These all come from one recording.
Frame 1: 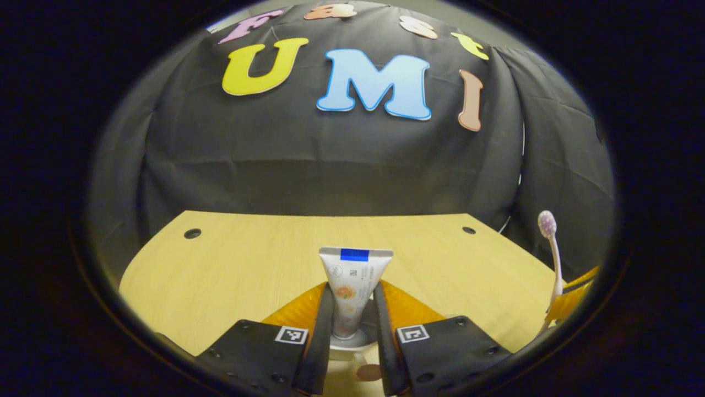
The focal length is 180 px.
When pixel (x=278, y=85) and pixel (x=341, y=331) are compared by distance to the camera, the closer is pixel (x=341, y=331).
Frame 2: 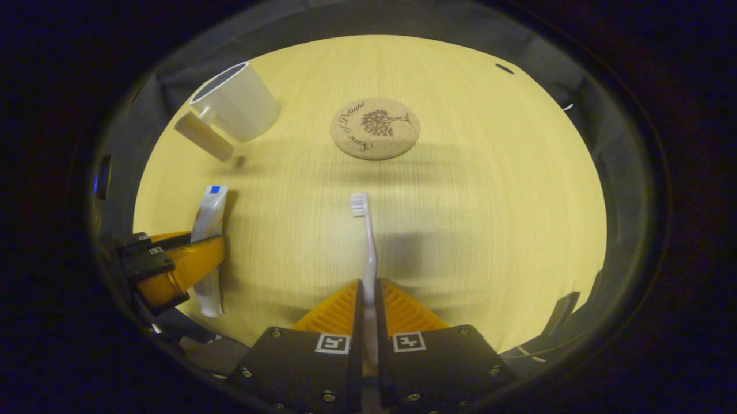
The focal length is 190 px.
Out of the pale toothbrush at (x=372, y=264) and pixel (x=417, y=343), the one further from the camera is the pale toothbrush at (x=372, y=264).
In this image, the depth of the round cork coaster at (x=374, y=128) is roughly 16.3cm.
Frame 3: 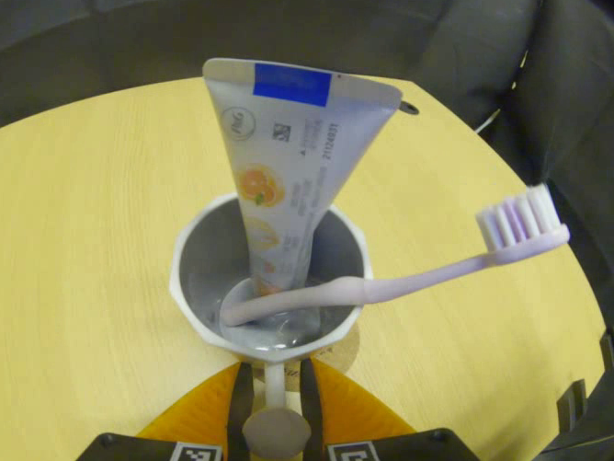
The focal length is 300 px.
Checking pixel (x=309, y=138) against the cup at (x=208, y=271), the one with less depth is pixel (x=309, y=138).
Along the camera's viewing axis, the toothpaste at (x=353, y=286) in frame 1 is 10.8cm out.
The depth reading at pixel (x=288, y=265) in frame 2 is 14.0cm.
